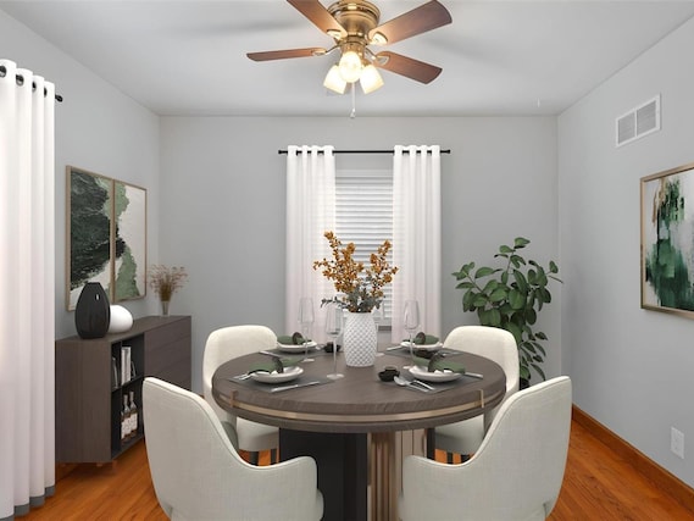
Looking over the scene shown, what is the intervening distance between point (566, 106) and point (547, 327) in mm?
1944

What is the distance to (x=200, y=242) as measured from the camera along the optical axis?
4.79 m

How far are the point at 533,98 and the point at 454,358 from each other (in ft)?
8.87

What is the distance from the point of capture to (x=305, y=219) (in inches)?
182

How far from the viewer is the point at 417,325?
7.49ft

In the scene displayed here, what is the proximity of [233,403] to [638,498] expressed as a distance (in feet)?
8.08

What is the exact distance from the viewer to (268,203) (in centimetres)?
477

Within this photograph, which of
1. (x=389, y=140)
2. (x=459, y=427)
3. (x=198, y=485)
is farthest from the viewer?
(x=389, y=140)

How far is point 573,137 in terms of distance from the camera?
14.4 feet

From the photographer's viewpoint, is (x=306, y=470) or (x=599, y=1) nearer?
(x=306, y=470)

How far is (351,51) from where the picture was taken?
250 cm

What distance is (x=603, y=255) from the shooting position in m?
3.86

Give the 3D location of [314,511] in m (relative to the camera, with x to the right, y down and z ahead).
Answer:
(-0.11, 0.85, 1.75)

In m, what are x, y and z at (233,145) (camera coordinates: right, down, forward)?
(-1.04, -1.05, 4.76)

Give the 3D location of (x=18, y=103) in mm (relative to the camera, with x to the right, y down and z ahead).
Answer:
(-1716, -823, 2711)

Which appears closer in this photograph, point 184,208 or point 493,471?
point 493,471

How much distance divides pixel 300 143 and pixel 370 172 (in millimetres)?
691

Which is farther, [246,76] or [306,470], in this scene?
[246,76]

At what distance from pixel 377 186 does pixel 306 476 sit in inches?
133

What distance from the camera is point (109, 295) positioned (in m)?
3.82

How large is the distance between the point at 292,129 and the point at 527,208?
2.27 meters

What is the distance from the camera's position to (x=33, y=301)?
277cm

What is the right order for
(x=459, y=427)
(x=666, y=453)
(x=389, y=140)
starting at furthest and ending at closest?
(x=389, y=140)
(x=666, y=453)
(x=459, y=427)
